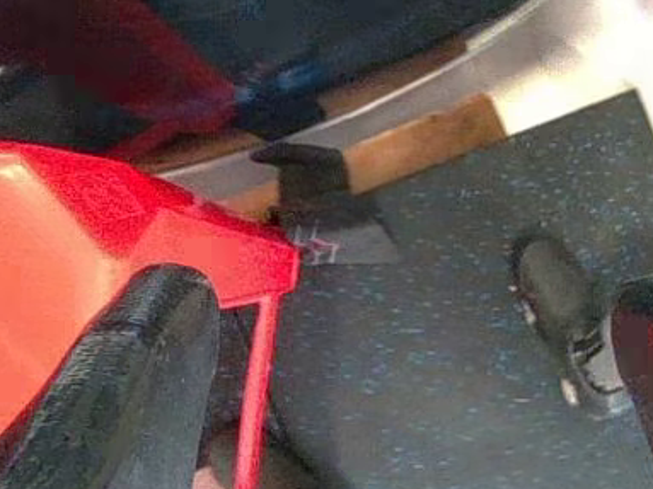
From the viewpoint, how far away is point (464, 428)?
2.280 feet

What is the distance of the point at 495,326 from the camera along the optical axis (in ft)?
2.296

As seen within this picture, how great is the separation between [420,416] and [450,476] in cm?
6.8

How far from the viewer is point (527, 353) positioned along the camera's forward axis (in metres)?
0.701

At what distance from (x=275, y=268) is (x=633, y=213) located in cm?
40.3

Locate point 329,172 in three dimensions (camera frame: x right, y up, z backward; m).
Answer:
(0.004, 0.076, -0.733)

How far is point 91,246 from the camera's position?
25.2 centimetres

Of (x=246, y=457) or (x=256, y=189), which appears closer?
(x=246, y=457)

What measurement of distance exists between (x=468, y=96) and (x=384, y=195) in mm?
176

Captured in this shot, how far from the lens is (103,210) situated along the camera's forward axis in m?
0.268

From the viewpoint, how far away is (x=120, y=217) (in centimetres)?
27.4

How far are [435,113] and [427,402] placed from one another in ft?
1.040

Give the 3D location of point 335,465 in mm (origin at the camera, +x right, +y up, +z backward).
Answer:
(8, -219, -686)

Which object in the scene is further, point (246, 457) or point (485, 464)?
point (485, 464)

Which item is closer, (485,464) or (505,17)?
(505,17)

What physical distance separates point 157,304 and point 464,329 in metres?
0.639

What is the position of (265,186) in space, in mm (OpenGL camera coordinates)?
(-67, 63, -757)

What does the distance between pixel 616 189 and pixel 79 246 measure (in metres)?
0.609

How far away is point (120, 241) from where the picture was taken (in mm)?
264

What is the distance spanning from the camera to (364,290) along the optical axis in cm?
69.2

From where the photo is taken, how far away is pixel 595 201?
71.1 cm
